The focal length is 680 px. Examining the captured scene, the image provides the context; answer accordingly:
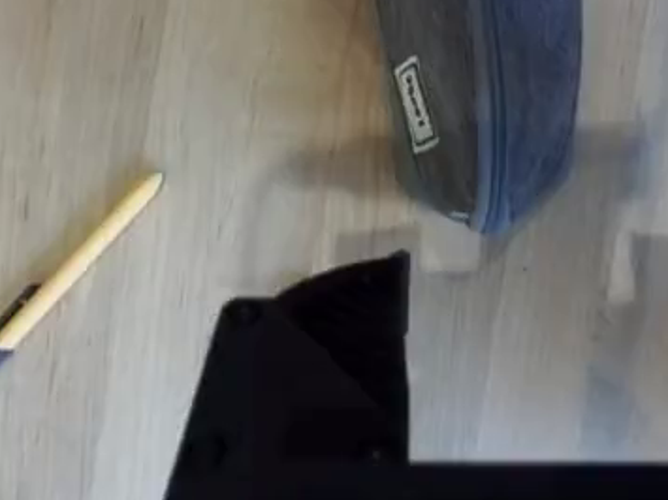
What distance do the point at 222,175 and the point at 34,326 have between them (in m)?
0.122

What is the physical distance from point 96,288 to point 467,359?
7.32 inches

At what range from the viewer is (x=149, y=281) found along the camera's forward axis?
35.1cm

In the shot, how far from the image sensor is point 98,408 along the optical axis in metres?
0.360

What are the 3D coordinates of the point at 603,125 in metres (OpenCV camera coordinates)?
(0.125, -0.058, 0.307)

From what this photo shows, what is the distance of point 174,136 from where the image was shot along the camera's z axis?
344 mm

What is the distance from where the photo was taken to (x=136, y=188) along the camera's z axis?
0.343 metres

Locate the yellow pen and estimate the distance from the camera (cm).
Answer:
(63,282), 35.2 cm

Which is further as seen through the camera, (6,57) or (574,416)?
(6,57)

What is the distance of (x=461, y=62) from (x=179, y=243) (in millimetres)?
175

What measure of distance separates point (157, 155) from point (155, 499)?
0.558 ft

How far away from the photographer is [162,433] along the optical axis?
35.4cm

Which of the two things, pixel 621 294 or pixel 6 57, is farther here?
pixel 6 57

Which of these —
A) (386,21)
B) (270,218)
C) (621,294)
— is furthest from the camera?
(270,218)

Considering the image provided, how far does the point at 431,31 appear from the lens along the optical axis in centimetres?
25.3

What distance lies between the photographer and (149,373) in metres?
0.354

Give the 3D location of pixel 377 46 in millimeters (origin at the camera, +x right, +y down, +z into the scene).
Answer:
(21, -97, 322)

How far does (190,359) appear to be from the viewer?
1.146 feet
